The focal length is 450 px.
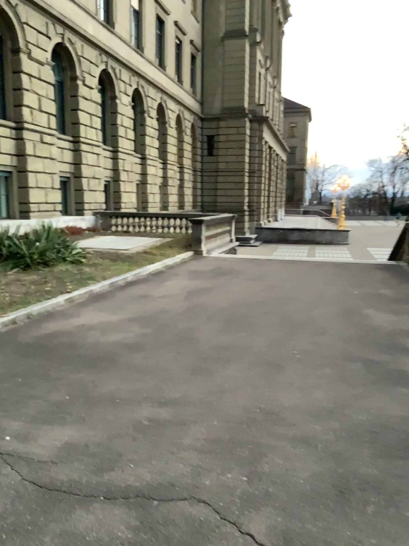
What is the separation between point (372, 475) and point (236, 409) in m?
1.09

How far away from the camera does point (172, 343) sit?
16.1 ft

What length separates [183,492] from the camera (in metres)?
2.45

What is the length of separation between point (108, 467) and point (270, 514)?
96cm

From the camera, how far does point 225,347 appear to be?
16.0 ft

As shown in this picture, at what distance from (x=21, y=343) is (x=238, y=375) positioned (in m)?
2.34

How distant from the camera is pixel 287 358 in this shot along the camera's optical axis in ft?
15.2

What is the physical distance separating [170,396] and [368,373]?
1938 millimetres

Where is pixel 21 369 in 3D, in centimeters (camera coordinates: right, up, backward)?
(-164, -91, -407)

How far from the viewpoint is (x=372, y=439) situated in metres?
3.09

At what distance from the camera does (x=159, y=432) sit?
120 inches

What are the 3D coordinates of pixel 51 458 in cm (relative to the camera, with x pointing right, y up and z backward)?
(-91, -114, -270)

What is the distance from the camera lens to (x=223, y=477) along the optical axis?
2.59 meters

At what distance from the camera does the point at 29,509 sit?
2.26 meters

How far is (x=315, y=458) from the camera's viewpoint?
111 inches

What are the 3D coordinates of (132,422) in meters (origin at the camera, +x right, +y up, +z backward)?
(-0.50, -1.08, -3.17)
